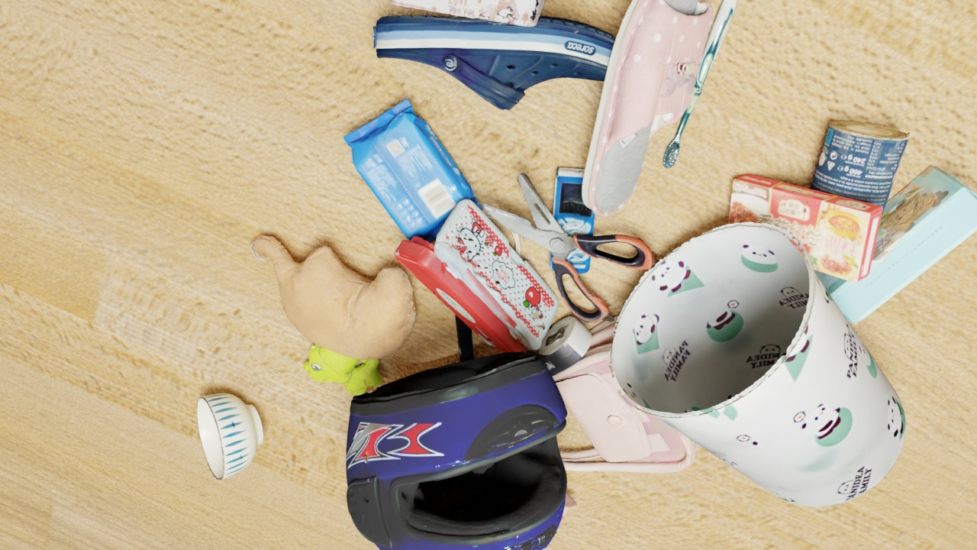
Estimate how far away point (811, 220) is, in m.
0.719
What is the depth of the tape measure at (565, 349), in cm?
85.5
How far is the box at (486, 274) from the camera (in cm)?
82.2
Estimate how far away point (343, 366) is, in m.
0.921
